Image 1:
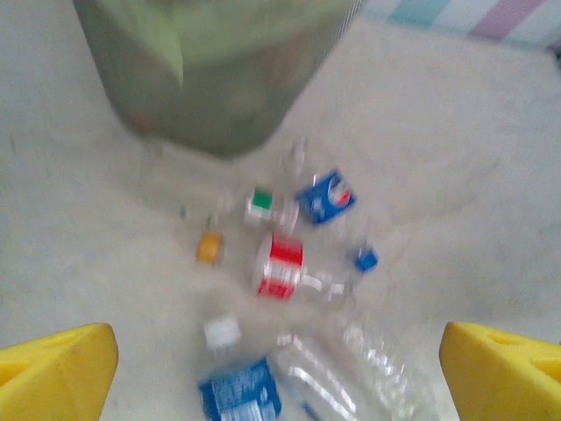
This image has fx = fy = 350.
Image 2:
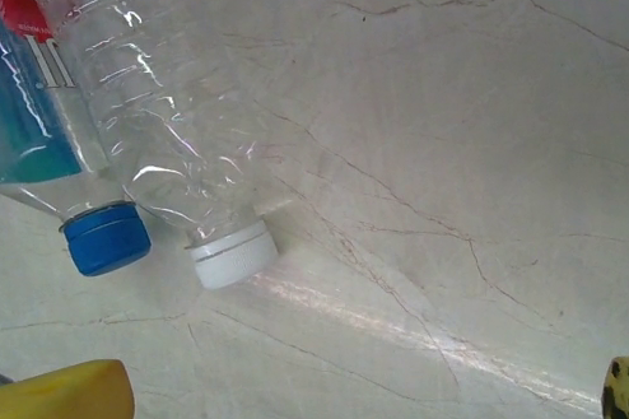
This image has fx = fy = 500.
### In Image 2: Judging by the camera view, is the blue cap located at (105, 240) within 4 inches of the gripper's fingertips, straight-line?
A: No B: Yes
A

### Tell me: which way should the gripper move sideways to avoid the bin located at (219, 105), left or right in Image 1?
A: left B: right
B

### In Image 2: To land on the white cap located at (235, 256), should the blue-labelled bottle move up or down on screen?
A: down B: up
A

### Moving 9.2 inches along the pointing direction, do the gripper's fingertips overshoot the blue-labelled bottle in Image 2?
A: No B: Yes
B

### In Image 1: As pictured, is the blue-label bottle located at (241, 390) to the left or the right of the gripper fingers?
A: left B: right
A

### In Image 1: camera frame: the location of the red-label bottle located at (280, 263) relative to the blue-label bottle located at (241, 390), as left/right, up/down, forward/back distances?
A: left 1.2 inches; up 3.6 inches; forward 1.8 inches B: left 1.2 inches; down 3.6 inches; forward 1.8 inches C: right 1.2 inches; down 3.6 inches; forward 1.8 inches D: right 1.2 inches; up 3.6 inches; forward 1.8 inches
D

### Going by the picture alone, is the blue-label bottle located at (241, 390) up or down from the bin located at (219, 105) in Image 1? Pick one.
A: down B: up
A

